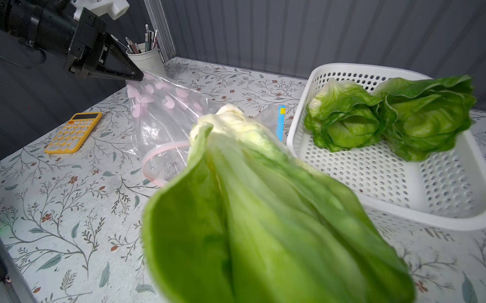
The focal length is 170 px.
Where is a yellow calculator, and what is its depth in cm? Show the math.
Pixel: (74, 132)
Endpoints: (57, 153), (91, 112)
Apparent size = √((91 − 57)² + (153 − 112)²) = 53 px
Real size ≈ 13.8 cm
Distance from the camera = focal length × real size / apparent size = 170 × 13.8 / 53 = 44.3 cm
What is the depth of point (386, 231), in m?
0.254
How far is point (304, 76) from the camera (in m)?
0.582
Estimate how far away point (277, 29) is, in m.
0.535
